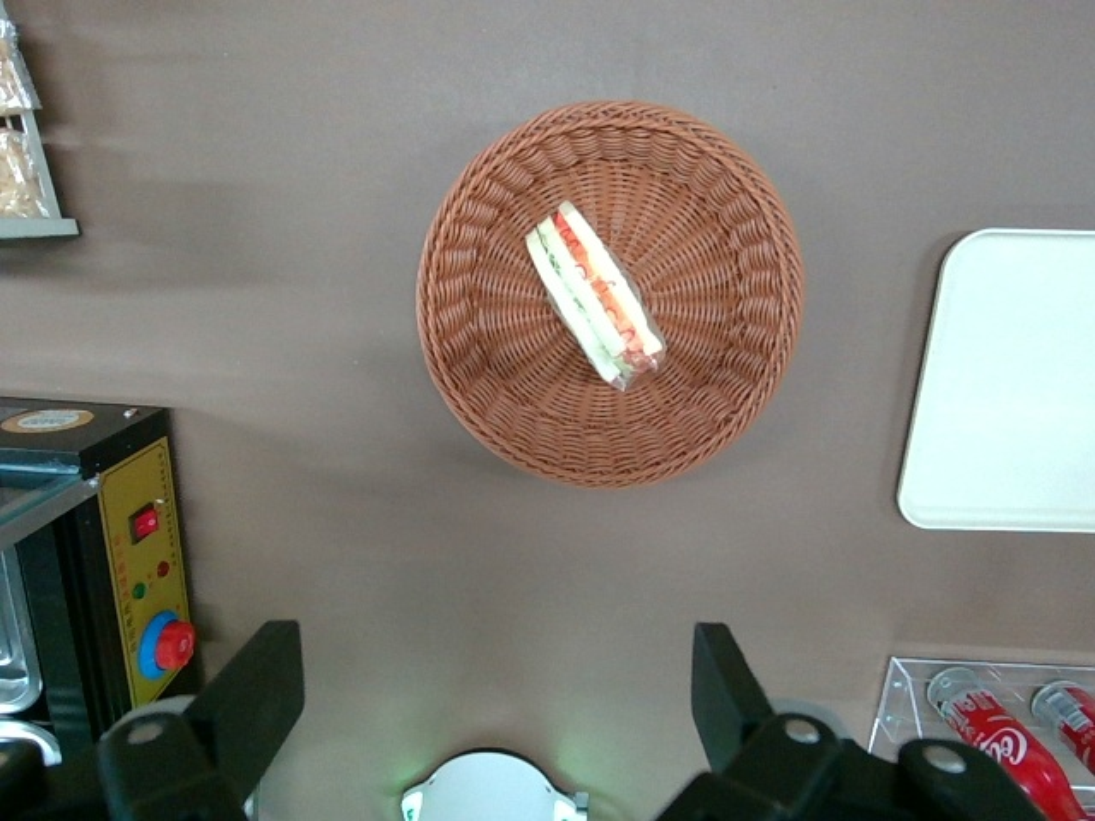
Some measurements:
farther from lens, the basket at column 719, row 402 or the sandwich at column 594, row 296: The basket
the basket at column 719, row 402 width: 288 mm
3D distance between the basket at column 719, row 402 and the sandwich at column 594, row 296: 154 mm
